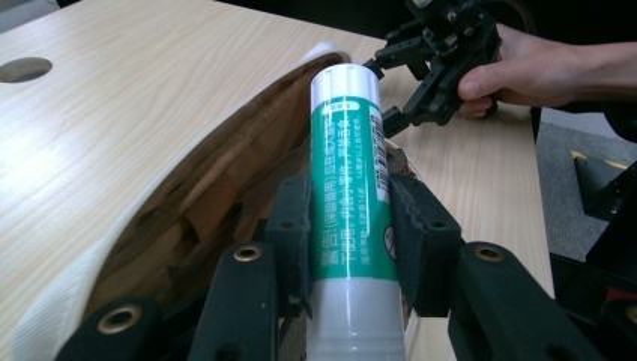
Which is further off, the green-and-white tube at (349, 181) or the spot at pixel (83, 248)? the spot at pixel (83, 248)
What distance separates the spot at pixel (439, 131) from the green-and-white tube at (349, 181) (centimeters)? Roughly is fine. 25 centimeters
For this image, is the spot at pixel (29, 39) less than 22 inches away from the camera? yes
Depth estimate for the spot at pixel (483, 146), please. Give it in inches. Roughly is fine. 12 inches
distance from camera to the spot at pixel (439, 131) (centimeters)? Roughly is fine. 32 centimeters
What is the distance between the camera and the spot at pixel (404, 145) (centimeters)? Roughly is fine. 30 centimeters
